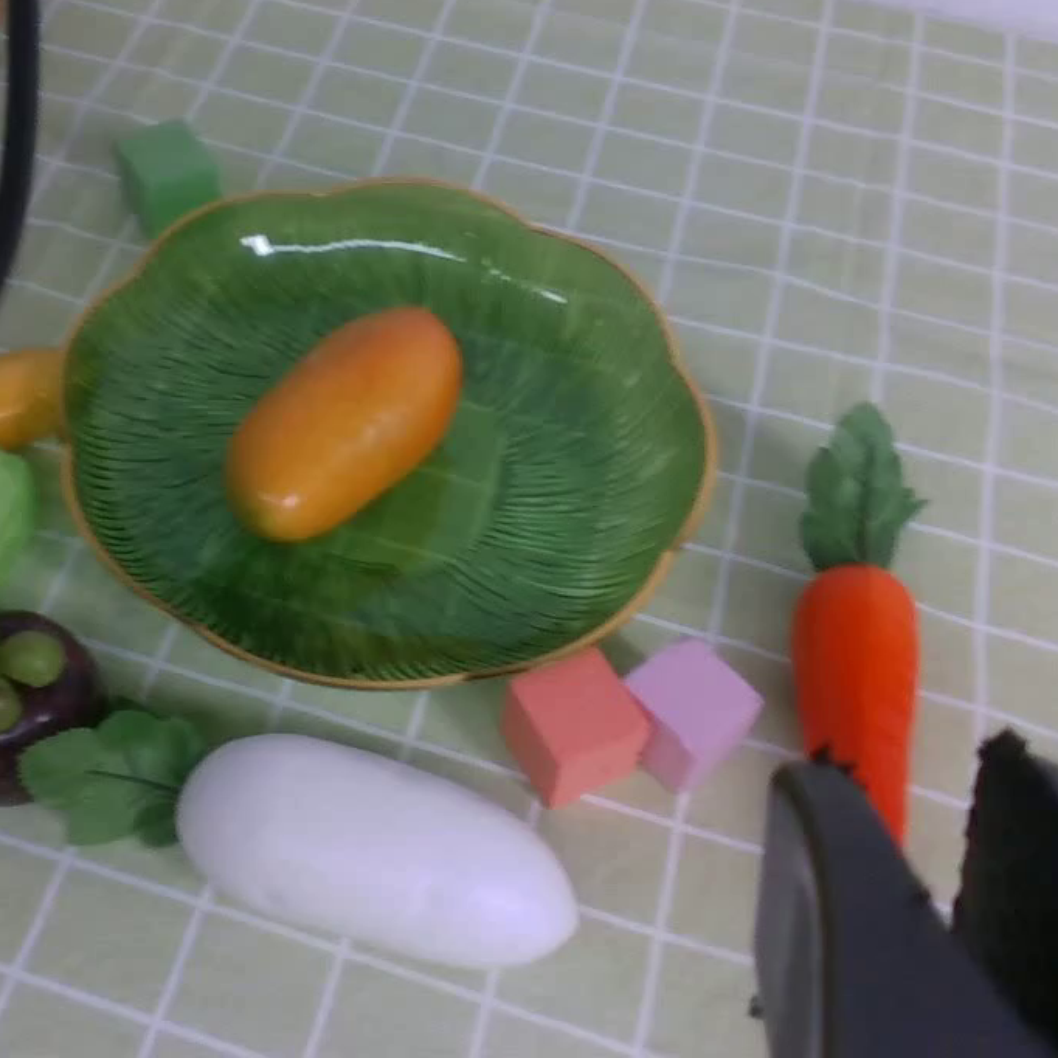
### If the green cube @ (169, 176) rolls and bumps the carrot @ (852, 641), does the carrot get pushed right or left as the camera sees it? Answer in JSON.
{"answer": "right"}

### If the carrot were pushed straight toward the white radish, which way would it move from the camera's view, left or right? Answer in JSON.
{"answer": "left"}

### Suppose a bug flipped the camera feed horizontally. Would the white radish then show up to the left or right of the green cube @ (169, 176)? Answer in JSON.
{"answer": "left"}

### If a horizontal line sweeps up the photo from its bottom edge, which would it touch first, the carrot or the green cube @ (169, 176)? Answer in JSON.
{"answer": "the carrot"}

### Adding atmospheric haze in post, where far objects fade toward gray, which of the white radish or the green cube @ (169, 176) would keep more of its original color? Answer in JSON.
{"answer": "the white radish"}

